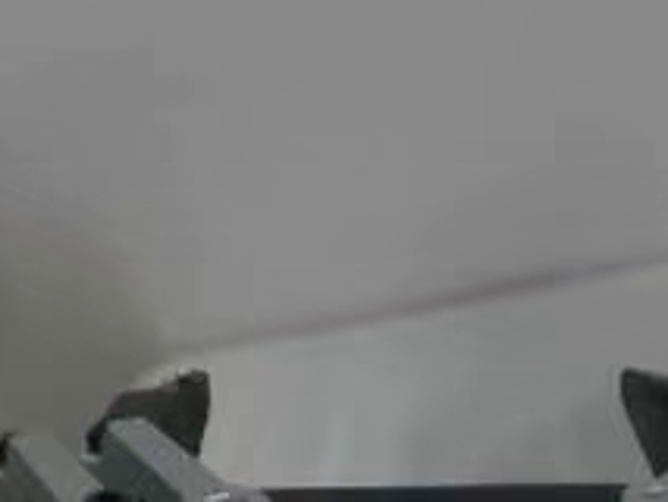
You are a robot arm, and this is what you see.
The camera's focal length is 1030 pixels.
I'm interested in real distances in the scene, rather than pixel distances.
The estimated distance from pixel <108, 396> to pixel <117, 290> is 89 mm.
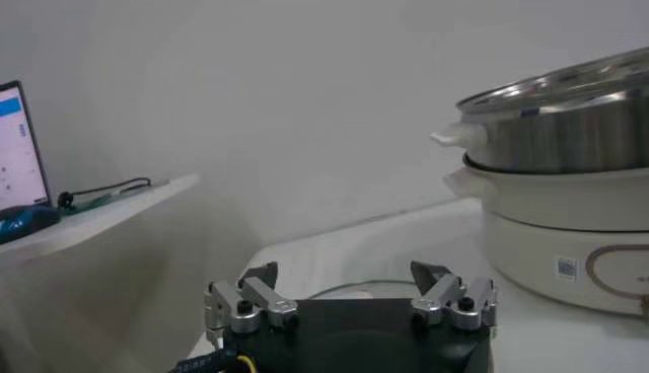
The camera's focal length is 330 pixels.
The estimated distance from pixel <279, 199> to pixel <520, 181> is 523 mm.
